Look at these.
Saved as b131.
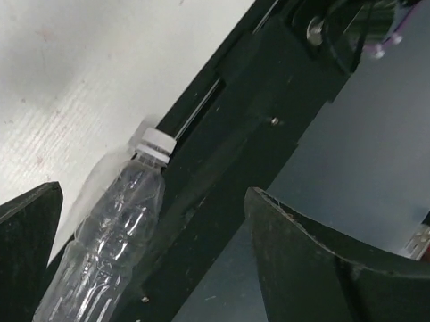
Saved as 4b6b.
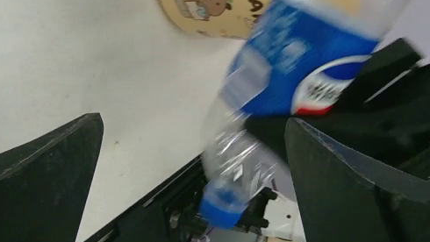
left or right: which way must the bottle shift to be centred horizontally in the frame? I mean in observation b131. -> right
